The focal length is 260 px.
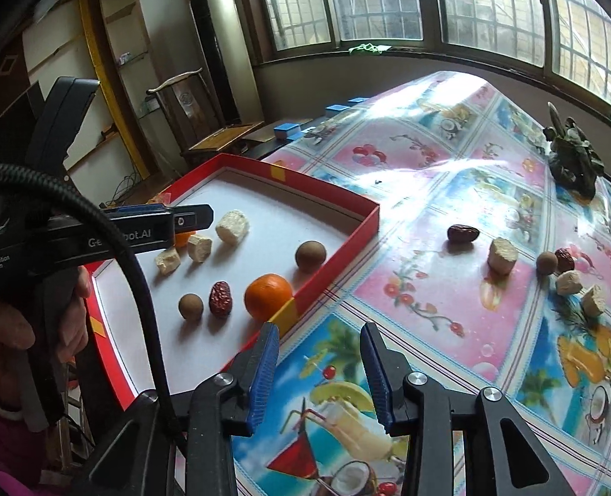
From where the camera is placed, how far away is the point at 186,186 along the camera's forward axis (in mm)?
333

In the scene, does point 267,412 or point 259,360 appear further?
point 267,412

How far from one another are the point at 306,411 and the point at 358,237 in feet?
0.451

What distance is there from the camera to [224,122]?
1677 mm

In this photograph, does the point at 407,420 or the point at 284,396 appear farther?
the point at 284,396

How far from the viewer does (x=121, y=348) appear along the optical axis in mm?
184

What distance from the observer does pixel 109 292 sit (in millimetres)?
236

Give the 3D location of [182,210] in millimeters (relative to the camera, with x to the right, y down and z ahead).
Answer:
(-82, -26, 156)

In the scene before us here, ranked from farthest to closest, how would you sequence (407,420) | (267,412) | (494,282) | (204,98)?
(204,98) → (494,282) → (267,412) → (407,420)

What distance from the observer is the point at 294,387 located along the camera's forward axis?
0.150 metres

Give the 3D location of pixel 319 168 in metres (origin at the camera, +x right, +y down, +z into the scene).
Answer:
(0.018, -0.106, 0.330)

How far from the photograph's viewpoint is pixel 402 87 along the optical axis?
0.409 m

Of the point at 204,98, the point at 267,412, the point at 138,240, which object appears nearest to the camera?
the point at 138,240

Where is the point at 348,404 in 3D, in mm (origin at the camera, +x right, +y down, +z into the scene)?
(26, 96, 135)

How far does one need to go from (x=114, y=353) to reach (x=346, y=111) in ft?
1.523

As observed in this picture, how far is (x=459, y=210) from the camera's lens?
0.773 feet

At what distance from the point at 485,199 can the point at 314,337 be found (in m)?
0.247

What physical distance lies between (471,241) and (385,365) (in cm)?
17.8

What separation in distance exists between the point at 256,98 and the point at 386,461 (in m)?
2.102

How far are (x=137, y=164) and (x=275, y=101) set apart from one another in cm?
116.8

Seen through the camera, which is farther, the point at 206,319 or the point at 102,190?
the point at 102,190

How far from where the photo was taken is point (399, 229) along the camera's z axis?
0.232 meters

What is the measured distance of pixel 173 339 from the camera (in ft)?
0.599
